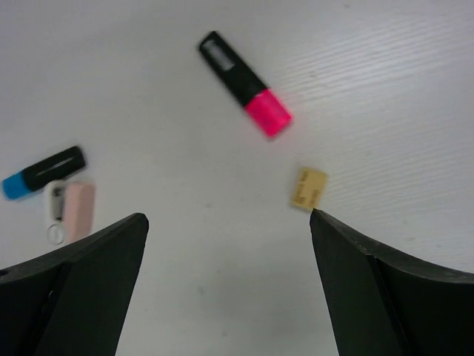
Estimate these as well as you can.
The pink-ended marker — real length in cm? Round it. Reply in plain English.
Around 11 centimeters, longest side.

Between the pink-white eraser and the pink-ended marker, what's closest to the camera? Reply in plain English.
The pink-ended marker is closer to the camera.

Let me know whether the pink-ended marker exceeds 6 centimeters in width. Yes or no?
no

